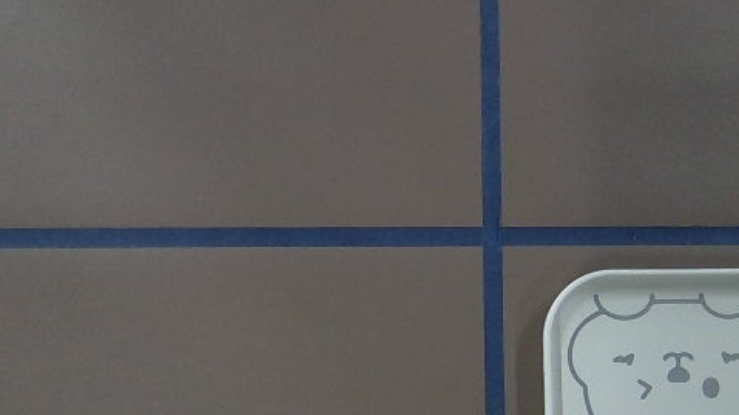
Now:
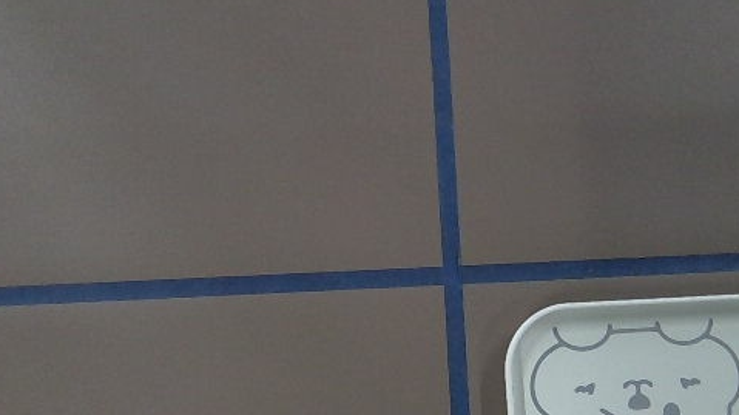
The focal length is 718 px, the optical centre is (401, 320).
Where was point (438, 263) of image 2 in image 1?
[478, 223]
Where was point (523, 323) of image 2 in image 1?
[564, 289]
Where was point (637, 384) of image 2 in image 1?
[678, 357]
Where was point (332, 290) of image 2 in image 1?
[368, 247]
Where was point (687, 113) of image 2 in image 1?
out of view
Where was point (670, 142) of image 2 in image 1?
[724, 108]
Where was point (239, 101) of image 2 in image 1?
[279, 45]
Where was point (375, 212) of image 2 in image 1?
[415, 167]
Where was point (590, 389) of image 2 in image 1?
[628, 360]
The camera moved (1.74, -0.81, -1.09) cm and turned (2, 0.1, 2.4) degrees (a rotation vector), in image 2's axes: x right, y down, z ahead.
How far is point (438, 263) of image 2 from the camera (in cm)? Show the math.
In image 1: (478, 223)
Lens distortion: small
Corrected for the turn = (478, 223) rotated by (-2, -0.1, -2.4) degrees = (473, 245)
Shift in x = 473 - 438 = 35 px
Pixels from centre = 473 - 401 = 72 px
Depth = (focal length · move right - pixels from centre · move ahead) / shift = (718 · 1.74 - 72 · (-1.09)) / 35 = (1249.32 - (-78.48)) / 35 = 1327.8 / 35 = 37.9 cm
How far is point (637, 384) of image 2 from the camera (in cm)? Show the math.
In image 1: (678, 357)
Lens distortion: small
Corrected for the turn = (678, 357) rotated by (-2, -0.1, -2.4) degrees = (679, 371)
Shift in x = 679 - 637 = 42 px
Pixels from centre = 679 - 401 = 278 px
Depth = (focal length · move right - pixels from centre · move ahead) / shift = (718 · 1.74 - 278 · (-1.09)) / 42 = (1249.32 - (-303.02)) / 42 = 1552.34 / 42 = 37.0 cm
